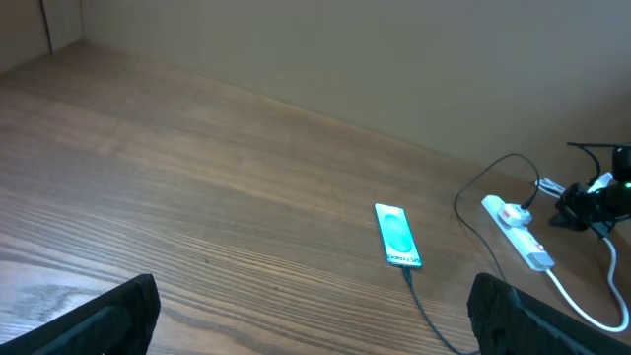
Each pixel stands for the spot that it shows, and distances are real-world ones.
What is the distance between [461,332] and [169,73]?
2.723 ft

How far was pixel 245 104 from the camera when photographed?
79.5 centimetres

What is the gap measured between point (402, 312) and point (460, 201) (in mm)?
399

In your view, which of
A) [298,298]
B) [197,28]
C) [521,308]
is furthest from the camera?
[197,28]

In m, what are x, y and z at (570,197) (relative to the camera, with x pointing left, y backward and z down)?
(-0.509, -0.633, 0.039)

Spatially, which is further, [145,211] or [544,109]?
[544,109]

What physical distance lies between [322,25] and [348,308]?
61.2 cm

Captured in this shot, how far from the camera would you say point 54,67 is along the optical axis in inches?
25.88

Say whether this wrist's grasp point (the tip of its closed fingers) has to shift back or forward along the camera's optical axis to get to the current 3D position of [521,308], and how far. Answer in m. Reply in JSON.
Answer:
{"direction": "back", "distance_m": 0.022}

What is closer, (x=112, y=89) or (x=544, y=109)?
(x=112, y=89)

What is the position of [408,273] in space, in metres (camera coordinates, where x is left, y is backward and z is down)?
(-0.160, -0.554, 0.166)

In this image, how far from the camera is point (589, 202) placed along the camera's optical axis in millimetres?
611

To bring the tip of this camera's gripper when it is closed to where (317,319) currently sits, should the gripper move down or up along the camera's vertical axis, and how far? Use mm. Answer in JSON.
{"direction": "down", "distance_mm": 161}

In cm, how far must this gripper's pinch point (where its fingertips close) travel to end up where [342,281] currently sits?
42.5

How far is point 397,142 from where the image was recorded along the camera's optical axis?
912 millimetres

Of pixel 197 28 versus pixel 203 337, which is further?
pixel 197 28

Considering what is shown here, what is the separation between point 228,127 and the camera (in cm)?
70.0

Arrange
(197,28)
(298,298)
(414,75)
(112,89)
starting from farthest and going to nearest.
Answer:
(414,75) → (197,28) → (112,89) → (298,298)

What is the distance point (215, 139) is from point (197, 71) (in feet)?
0.920

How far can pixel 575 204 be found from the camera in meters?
0.628

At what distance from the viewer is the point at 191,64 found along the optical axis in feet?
2.673

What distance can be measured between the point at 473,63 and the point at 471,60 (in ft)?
0.034

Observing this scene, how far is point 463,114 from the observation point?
2.862 feet

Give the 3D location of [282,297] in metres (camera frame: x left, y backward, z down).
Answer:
(0.047, -0.445, 0.166)

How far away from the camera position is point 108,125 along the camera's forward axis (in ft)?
1.914

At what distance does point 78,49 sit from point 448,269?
0.937 m

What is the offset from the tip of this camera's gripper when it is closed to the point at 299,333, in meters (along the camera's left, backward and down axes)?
(0.021, -0.320, 0.169)
